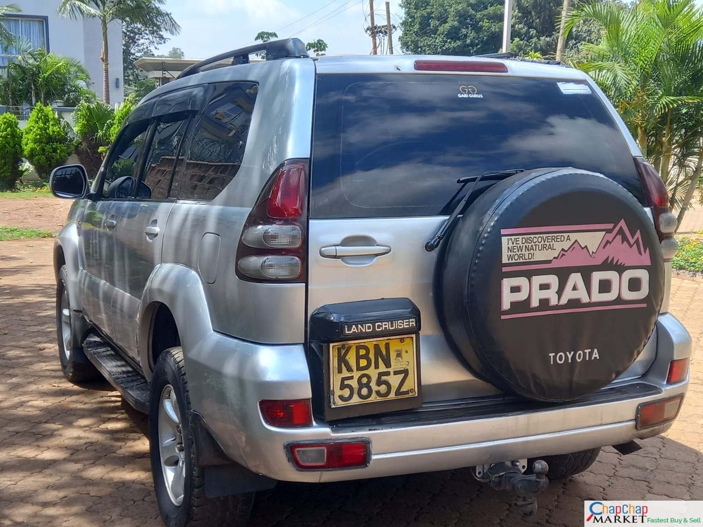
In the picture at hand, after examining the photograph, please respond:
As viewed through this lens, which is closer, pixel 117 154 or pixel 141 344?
pixel 141 344

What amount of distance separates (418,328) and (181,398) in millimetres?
975

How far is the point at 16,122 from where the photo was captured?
22234 millimetres

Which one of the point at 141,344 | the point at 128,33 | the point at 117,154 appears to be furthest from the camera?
the point at 128,33

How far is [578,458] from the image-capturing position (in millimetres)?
3658

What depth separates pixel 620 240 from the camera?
2.63 meters

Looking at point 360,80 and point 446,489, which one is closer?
point 360,80

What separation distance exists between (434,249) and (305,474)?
0.90 meters

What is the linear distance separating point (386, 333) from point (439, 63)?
1.11m

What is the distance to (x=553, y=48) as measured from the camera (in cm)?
4466

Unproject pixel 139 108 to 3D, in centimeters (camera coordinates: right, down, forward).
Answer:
(-124, -91, 433)

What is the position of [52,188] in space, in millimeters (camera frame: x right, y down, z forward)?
(-1884, -474, 4660)

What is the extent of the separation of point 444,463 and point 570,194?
40.2 inches

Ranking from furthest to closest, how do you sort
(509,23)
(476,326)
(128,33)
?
(128,33) → (509,23) → (476,326)

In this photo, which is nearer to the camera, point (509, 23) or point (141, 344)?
point (141, 344)

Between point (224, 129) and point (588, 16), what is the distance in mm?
10125

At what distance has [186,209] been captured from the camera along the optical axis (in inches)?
122

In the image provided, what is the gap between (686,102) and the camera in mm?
10594

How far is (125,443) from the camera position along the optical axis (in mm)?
4277

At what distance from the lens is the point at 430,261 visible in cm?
265

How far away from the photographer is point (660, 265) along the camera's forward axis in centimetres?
273

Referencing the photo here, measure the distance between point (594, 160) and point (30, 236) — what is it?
13.2 meters

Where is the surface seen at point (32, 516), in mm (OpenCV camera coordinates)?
(-1452, 1152, 3369)
